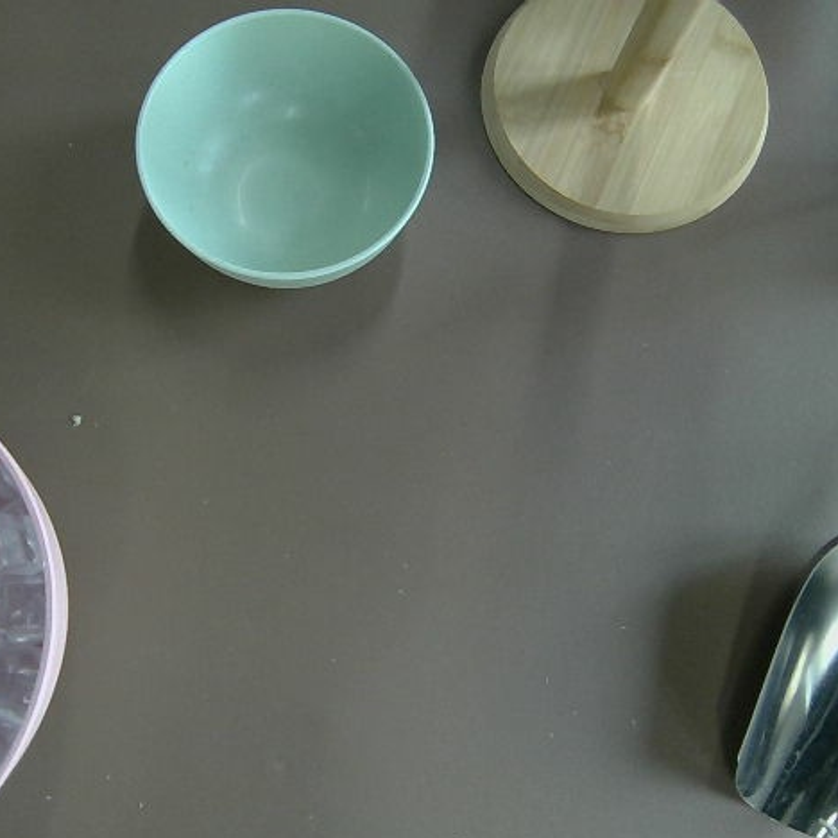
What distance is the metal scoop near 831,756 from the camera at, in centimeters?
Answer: 35.8 centimeters
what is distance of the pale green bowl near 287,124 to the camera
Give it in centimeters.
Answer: 41.7 centimeters
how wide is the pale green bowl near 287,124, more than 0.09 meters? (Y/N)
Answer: Y
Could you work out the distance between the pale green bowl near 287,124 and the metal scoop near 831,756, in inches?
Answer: 15.2 inches
